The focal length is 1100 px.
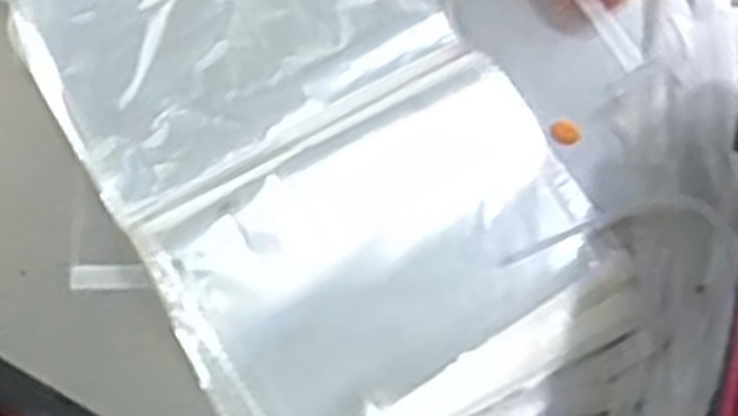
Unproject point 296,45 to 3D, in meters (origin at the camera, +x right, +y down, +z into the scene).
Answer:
(-0.038, -0.086, 0.574)

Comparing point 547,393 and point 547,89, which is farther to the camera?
point 547,89

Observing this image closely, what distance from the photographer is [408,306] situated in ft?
1.723

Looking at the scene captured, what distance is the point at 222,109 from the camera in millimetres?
553

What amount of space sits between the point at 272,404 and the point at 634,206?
8.34 inches

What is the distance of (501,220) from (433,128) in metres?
0.057

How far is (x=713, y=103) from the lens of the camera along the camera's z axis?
0.610 m

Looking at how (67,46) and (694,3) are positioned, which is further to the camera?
(694,3)

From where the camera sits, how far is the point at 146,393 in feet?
1.645

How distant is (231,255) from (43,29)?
156 millimetres

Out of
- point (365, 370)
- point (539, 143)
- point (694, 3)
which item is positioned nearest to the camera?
point (365, 370)

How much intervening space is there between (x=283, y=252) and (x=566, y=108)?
0.580 feet

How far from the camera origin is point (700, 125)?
0.603 metres

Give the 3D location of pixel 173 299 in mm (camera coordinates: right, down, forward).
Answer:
(-91, 43, 504)

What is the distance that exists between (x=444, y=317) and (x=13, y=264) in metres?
0.208

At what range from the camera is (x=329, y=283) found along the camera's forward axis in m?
0.519

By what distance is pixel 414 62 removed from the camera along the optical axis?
0.592 meters

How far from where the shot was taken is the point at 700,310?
55.5 centimetres

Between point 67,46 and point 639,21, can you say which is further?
point 639,21

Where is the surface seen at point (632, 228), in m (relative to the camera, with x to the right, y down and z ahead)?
(0.132, 0.010, 0.567)

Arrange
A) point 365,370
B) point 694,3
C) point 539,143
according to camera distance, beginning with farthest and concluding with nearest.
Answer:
point 694,3, point 539,143, point 365,370

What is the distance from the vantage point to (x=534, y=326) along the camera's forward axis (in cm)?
53.3

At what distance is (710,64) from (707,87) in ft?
0.045
